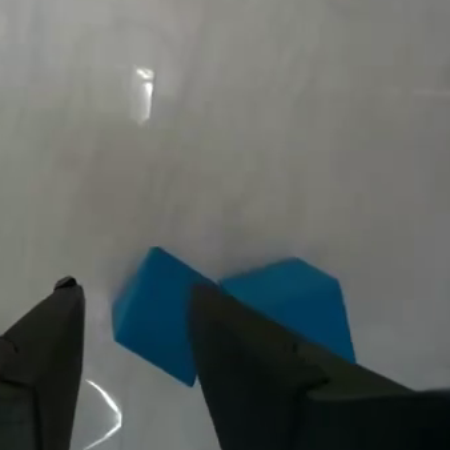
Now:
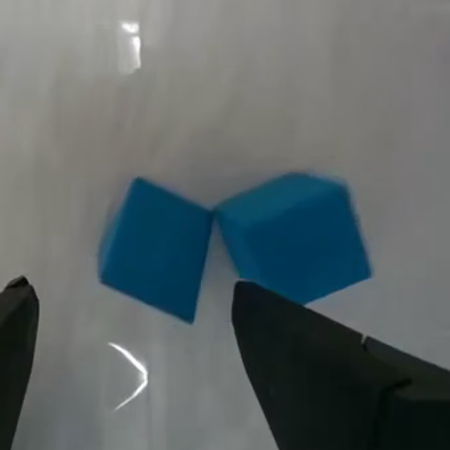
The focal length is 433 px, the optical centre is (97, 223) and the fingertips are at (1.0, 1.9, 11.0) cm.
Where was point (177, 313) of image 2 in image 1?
[177, 375]
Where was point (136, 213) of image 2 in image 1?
[152, 278]
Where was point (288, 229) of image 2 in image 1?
[283, 312]
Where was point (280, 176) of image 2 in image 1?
[279, 261]
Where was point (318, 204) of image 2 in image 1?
[312, 292]
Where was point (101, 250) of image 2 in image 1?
[117, 310]
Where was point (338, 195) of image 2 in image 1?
[331, 286]
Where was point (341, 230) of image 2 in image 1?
[331, 319]
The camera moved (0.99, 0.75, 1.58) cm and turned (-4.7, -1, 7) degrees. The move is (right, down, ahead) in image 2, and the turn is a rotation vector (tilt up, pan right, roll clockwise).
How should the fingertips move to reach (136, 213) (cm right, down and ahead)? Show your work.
In image 1: (152, 278)
Lens distortion: small
Corrected for the turn = (152, 278) rotated by (4.7, 1, -7) degrees = (163, 235)
Shift in x = 163 − 136 = 27 px
Pixels from centre = 163 − 97 = 66 px
Depth = (focal length × move right − pixels from centre × move ahead) ÷ shift = (433 × 0.99 − 66 × 1.58) ÷ 27 = (428.67 − 104.28) ÷ 27 = 324.39 ÷ 27 = 12.0 cm
Right of the camera = (x − centre x) × depth ÷ focal length = (136 − 97) × 12.0 ÷ 433 = 1.1 cm
Down from the camera = (y − centre y) × depth ÷ focal length = (213 − 223) × 12.0 ÷ 433 = -0.3 cm
From the fingertips = (right, down, depth) − fingertips = (1.1, -0.3, 12.0) − (1.0, 1.9, 11.0) = (0.1, -2.2, 1.0) cm
Between the fingers? no
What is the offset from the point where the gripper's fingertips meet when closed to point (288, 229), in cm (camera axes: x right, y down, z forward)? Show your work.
In image 1: (283, 312)
Lens distortion: small
Corrected for the turn = (283, 312) rotated by (4.7, 1, -7) degrees = (297, 253)
Shift in y = 253 − 229 = 24 px
Pixels from centre = 253 − 223 = 30 px
Depth = (focal length × move down − pixels from centre × move ahead) ÷ shift = (433 × 0.75 − 30 × 1.58) ÷ 24 = (324.75 − 47.4) ÷ 24 = 277.35 ÷ 24 = 11.6 cm
Right of the camera = (x − centre x) × depth ÷ focal length = (288 − 97) × 11.6 ÷ 433 = 5.1 cm
Down from the camera = (y − centre y) × depth ÷ focal length = (229 − 223) × 11.6 ÷ 433 = 0.2 cm
From the fingertips = (right, down, depth) − fingertips = (5.1, 0.2, 11.6) − (1.0, 1.9, 11.0) = (4.1, -1.7, 0.6) cm
Between the fingers? maybe
